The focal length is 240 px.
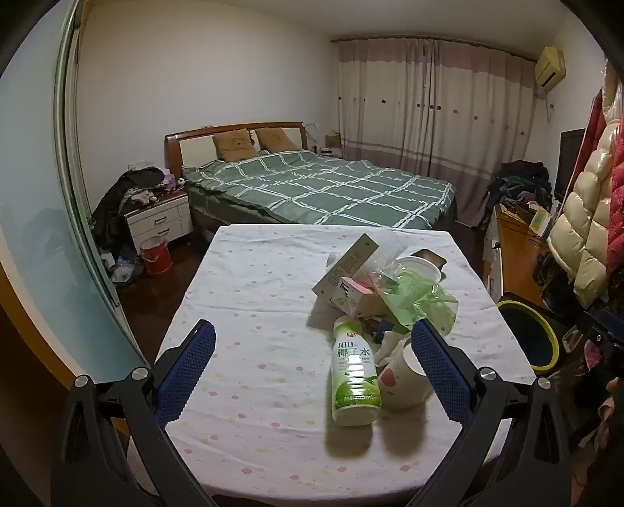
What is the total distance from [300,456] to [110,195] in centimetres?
213.8

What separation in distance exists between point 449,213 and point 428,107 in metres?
1.72

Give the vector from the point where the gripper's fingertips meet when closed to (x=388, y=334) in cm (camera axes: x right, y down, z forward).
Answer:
(9.4, 5.7, 13.4)

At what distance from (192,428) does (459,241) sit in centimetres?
276.0

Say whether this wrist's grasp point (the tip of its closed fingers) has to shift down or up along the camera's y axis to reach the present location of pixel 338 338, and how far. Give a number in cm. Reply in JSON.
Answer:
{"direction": "down", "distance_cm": 7.0}

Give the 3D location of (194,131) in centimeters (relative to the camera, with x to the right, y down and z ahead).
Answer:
(-113.2, -124.7, 194.3)

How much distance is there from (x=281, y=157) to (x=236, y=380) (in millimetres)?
2454

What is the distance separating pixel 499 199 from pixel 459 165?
932 mm

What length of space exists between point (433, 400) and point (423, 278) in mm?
190

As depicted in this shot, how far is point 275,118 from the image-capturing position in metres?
2.65

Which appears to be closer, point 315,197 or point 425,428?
point 425,428

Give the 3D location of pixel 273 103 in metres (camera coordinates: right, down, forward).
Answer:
(-0.447, -1.916, 2.521)

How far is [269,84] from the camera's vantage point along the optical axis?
2351 millimetres

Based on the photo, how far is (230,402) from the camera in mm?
240

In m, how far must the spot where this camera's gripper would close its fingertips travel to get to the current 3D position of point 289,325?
0.24

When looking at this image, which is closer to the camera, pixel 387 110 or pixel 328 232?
pixel 328 232

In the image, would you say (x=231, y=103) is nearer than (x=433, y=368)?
No

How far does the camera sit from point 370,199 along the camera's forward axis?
4.674ft

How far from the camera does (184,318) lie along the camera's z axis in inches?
13.94

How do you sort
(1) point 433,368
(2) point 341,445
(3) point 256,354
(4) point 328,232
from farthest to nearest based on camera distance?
(4) point 328,232 → (3) point 256,354 → (2) point 341,445 → (1) point 433,368

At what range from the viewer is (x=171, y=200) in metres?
1.71

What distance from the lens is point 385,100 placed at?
2.68m

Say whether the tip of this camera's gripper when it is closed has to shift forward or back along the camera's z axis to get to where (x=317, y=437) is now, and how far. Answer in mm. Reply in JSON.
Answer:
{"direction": "forward", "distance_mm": 78}

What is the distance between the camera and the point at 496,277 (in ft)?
2.93

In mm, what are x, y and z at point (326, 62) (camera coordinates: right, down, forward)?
(261, -2972, 2757)

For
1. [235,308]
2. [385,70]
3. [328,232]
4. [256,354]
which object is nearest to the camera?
[256,354]

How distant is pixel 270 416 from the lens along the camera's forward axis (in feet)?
0.75
